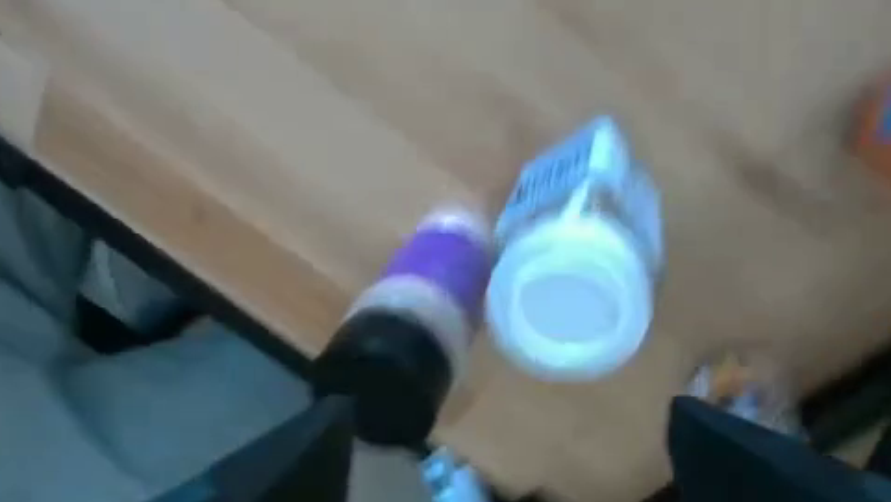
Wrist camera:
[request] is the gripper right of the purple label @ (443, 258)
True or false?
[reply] True.
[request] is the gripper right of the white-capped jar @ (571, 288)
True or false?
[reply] False.
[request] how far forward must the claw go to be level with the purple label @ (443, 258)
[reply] About 12.9 cm.
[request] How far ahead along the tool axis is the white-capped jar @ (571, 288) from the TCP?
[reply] About 5.8 cm.
